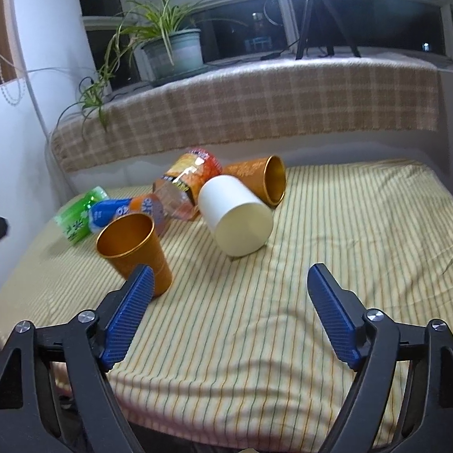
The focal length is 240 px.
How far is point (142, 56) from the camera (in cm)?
100.4
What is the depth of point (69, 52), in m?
0.558
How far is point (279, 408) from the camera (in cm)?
13.9
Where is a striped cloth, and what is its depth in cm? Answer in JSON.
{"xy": [232, 361], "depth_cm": 18.7}
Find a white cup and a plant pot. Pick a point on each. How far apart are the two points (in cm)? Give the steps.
White cup: at (238, 219), depth ≈ 26.9 cm
Plant pot: at (186, 41), depth ≈ 46.0 cm
Offset across the image ≈ 40.0 cm
Depth offset = 46.0 - 26.9 = 19.1 cm
Straight-line distance = sqrt(offset across the image^2 + depth offset^2) = sqrt(40.0^2 + 19.1^2) = 44.3 cm
